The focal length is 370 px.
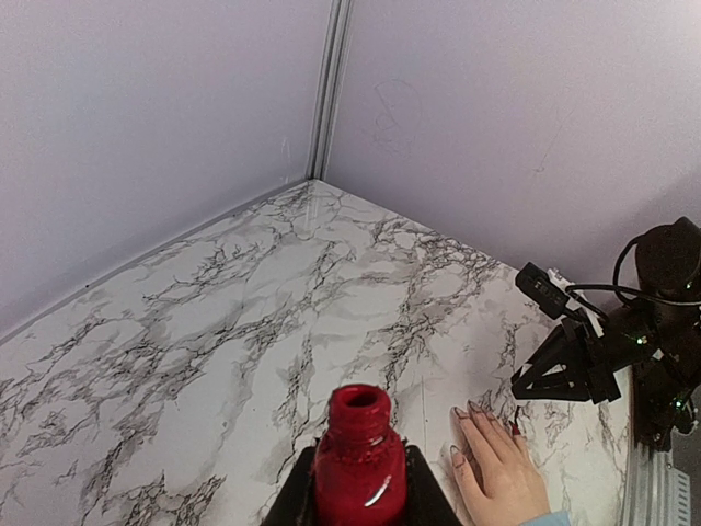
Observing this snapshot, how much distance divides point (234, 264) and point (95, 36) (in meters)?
0.365

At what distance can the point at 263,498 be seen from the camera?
0.270 metres

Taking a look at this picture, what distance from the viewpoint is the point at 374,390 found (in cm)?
7.3

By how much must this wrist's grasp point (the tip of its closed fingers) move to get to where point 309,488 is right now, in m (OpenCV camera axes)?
(-0.011, -0.006, -0.022)

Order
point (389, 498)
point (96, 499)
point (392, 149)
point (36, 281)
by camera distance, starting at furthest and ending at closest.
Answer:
point (392, 149)
point (36, 281)
point (96, 499)
point (389, 498)

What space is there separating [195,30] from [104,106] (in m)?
0.168

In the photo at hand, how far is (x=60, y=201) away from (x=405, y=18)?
2.096 feet

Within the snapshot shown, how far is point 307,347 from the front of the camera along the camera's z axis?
417 millimetres

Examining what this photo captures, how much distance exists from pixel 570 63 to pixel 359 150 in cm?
45.7

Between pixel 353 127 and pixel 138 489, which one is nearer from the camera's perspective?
pixel 138 489

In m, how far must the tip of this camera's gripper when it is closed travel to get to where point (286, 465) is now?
0.251

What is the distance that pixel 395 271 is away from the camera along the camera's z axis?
1.857 ft

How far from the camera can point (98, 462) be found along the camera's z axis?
25.1cm

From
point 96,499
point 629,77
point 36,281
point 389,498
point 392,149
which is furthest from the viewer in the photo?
point 392,149

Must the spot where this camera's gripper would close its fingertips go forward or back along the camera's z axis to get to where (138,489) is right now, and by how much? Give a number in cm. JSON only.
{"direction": "forward", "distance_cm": 15.3}

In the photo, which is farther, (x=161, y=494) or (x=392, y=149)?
(x=392, y=149)

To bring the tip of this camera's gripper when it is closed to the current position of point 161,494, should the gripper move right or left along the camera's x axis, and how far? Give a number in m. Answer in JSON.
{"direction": "left", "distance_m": 0.170}

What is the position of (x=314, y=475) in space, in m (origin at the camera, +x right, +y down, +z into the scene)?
(-0.009, 0.044, 0.072)

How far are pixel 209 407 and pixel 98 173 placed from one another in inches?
13.08

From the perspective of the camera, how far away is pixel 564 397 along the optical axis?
0.306m

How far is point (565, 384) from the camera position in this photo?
31.6 centimetres

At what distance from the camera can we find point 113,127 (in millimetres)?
383

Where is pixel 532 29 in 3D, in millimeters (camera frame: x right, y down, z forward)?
(292, -400, 478)

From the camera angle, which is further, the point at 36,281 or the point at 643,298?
the point at 36,281

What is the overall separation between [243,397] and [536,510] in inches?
11.90

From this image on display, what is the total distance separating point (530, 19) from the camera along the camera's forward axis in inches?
18.54

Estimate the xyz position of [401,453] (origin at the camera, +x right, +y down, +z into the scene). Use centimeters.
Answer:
(1.0, 4.0, 7.4)
